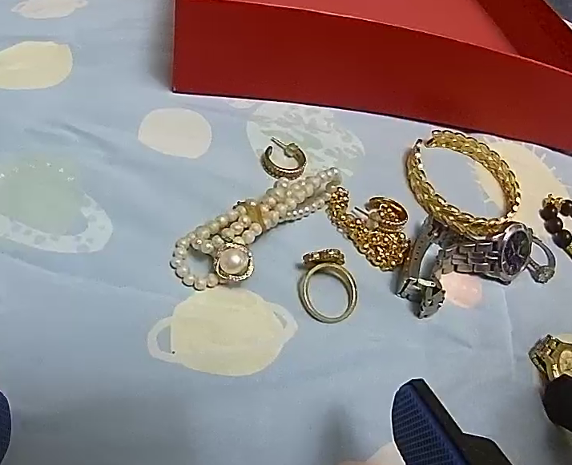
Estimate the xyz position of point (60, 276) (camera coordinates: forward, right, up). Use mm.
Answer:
(147, -72, -14)

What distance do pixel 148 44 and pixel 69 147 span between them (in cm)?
8.3

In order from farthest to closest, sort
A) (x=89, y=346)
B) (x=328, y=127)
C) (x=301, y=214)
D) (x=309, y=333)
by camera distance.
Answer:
(x=328, y=127)
(x=301, y=214)
(x=309, y=333)
(x=89, y=346)

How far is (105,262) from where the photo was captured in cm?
15.4

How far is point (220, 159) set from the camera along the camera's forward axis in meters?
0.193

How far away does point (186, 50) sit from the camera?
197 millimetres

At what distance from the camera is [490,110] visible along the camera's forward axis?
0.769ft

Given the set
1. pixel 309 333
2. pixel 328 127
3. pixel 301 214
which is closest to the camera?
pixel 309 333

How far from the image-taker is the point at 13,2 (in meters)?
0.241

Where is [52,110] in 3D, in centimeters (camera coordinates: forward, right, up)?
(19.1, -9.8, 5.4)

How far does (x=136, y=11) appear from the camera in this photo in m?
0.252

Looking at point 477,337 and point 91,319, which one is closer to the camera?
point 91,319

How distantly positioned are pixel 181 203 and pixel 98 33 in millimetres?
125

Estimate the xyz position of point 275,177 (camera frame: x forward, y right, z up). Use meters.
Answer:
(0.196, -0.004, 0.022)

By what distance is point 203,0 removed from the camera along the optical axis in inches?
7.05

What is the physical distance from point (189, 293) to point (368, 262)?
6.6cm

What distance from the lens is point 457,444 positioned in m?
0.088

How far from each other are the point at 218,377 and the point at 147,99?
12.8cm

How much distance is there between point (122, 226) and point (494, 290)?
0.144m

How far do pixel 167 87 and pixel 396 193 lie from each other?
11.1 centimetres

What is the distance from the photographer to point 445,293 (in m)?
0.168

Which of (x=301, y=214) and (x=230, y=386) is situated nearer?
(x=230, y=386)

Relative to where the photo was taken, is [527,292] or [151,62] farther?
[151,62]
